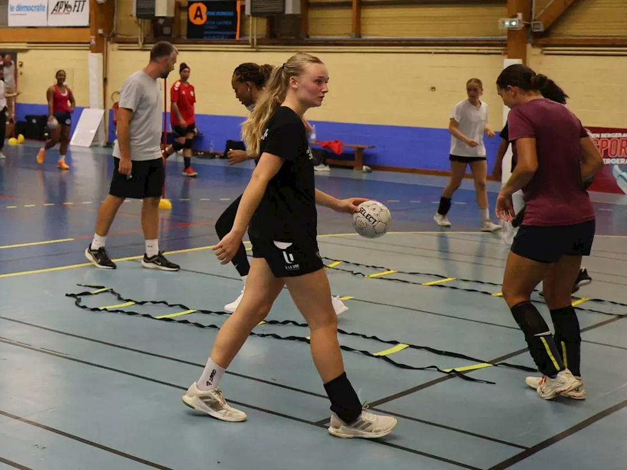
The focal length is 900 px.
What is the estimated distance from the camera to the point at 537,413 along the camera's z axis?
194 inches

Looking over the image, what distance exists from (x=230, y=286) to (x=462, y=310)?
2.07 m

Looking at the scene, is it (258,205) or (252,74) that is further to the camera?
(252,74)

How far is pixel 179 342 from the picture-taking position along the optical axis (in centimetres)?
618

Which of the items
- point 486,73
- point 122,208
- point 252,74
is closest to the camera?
point 252,74

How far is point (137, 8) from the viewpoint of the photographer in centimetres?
2350

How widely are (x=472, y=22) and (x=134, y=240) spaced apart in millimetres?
10876

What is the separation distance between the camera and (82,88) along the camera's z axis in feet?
85.5

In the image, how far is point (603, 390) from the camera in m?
5.34

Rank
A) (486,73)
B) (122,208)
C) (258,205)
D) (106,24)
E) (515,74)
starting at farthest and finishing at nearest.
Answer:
(106,24) → (486,73) → (122,208) → (515,74) → (258,205)

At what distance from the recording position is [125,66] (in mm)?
24770

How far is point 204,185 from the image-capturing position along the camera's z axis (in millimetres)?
16423

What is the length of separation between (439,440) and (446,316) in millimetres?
2748

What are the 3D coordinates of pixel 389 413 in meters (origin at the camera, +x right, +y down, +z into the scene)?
(0.41, 0.96, 4.87)

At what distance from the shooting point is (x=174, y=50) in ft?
27.2

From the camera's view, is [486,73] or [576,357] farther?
[486,73]

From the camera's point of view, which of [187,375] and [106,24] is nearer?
[187,375]

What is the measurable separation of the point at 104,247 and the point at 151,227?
0.78 meters

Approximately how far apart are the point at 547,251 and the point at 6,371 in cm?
322

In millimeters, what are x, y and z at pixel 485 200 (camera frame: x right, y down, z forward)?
(2282, -456, 11950)

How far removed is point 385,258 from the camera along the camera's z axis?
31.7 feet

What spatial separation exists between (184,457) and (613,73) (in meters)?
14.9

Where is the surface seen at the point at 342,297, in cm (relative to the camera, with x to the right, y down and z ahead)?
(25, 54, 775)
